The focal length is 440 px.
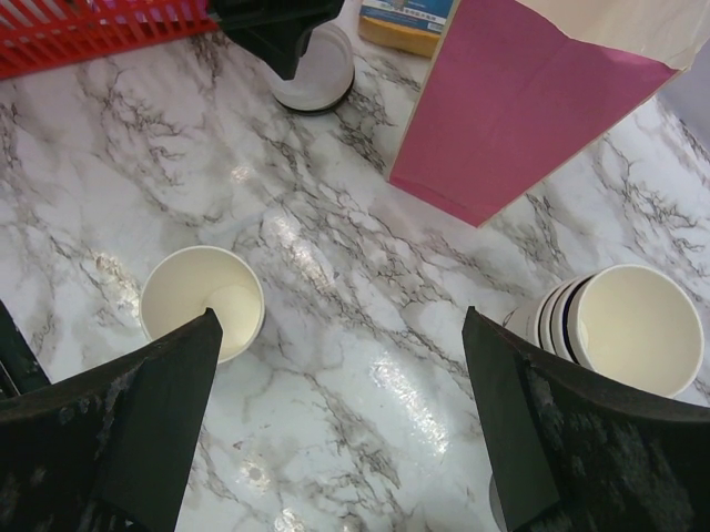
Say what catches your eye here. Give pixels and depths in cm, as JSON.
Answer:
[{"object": "table", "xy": [341, 316], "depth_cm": 42.8}]

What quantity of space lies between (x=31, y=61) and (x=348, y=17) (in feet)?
1.095

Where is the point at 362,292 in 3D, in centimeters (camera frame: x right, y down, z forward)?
(0.4, 2.4, 43.4)

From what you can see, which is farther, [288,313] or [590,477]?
[288,313]

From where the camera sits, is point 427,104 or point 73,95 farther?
point 73,95

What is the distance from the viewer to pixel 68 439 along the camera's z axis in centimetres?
7.3

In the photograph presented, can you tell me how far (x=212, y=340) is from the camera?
144 mm

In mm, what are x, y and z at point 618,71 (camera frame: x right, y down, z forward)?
(123, -93, 204)

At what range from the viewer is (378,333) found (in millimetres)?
428

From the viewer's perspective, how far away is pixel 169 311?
345 millimetres

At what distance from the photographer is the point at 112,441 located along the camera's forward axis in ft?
0.281

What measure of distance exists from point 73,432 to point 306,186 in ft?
1.289

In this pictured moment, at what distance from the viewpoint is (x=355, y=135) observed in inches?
18.30

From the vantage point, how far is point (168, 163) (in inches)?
17.50

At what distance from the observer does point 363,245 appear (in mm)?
443

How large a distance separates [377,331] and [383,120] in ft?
0.744

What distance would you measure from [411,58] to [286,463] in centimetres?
44.4

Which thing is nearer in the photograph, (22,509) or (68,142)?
(22,509)
